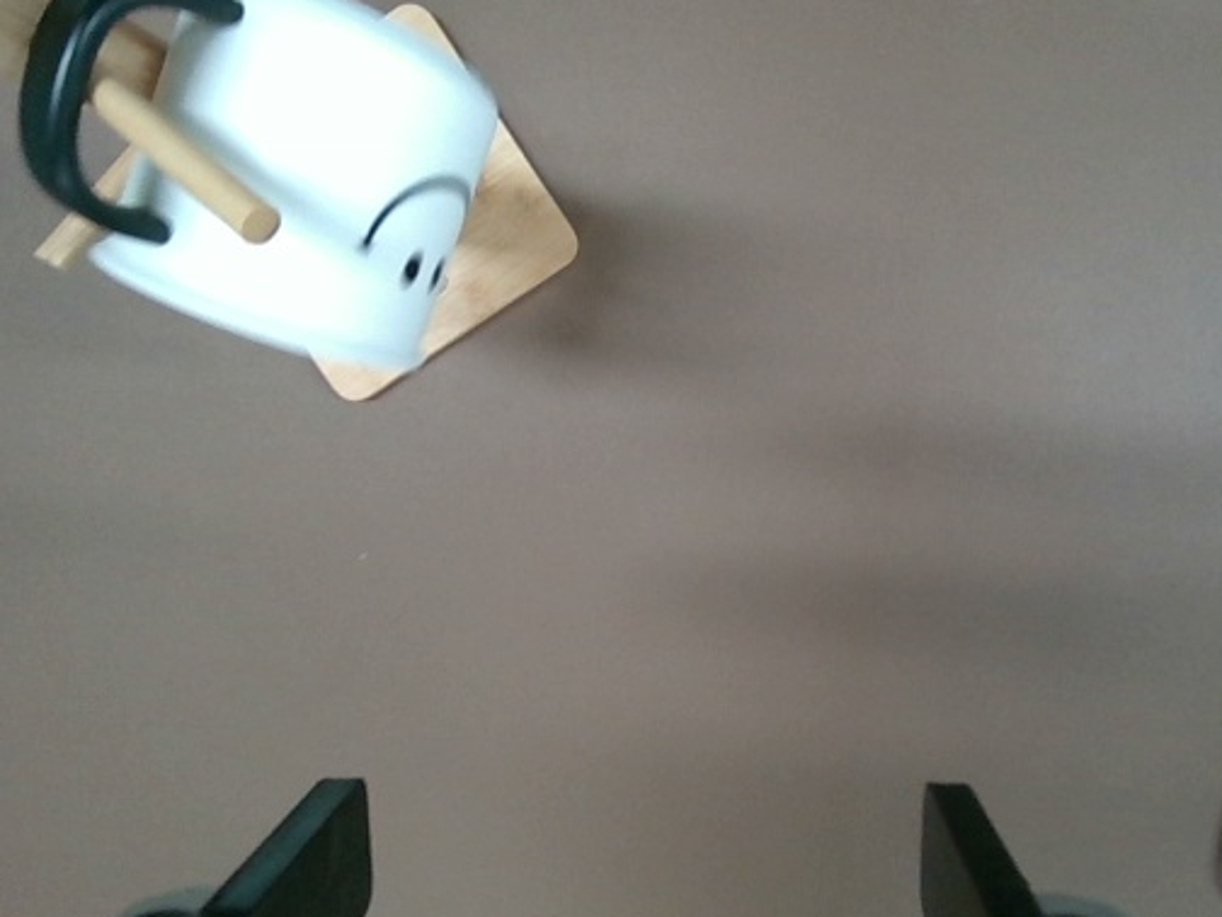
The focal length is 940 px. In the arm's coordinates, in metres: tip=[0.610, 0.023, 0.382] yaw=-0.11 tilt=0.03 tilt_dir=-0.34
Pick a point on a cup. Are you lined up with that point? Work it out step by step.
Cup: pixel (289, 154)
Where the gripper would land: (669, 522)
Gap right in the picture ≈ -0.092 m
Gap up in the picture ≈ 0.139 m
Picture right, in the arm's axes = (cos(yaw), sin(yaw)) = (cos(-0.11), sin(-0.11)) = (0.994, -0.110)
Picture up, in the arm's axes = (-sin(yaw), cos(yaw)) = (0.110, 0.994)
Move = gap right · picture right + gap up · picture up = -0.092 · (0.994, -0.110) + 0.139 · (0.110, 0.994) = (-0.076, 0.148) m
New position = tip + move = (0.610, 0.023) + (-0.076, 0.148) = (0.534, 0.171) m
Distance to move = √((-0.076)² + 0.148²) = 0.166 m
Lined up (within 0.02 m)? 0.166 ≥ 0.02, so no
